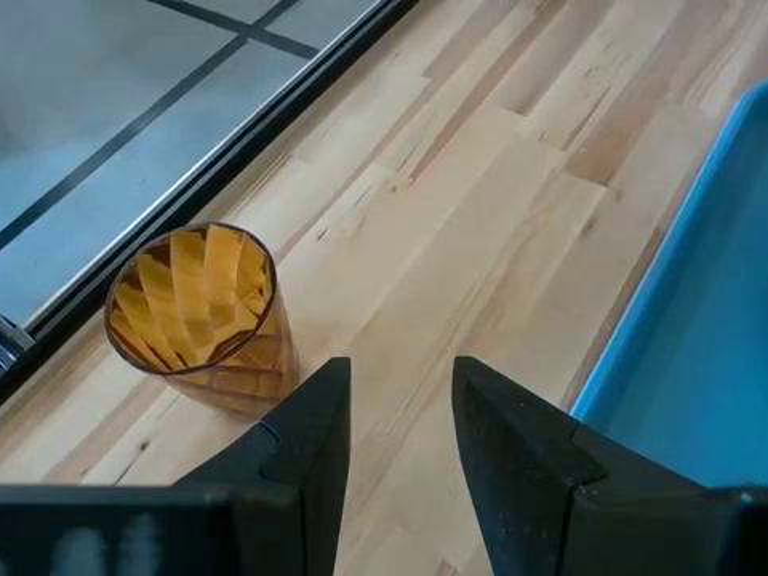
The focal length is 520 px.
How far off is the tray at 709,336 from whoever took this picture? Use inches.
13.1 in
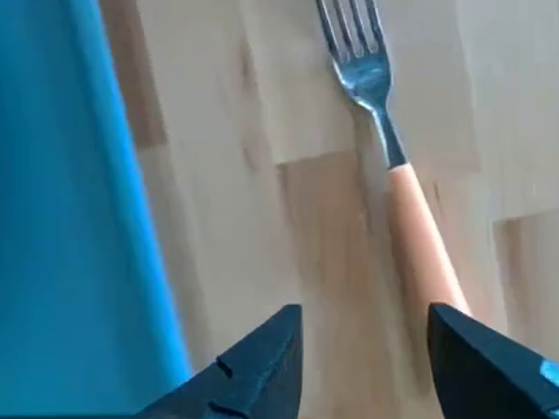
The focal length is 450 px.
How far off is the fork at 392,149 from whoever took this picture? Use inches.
7.7 in
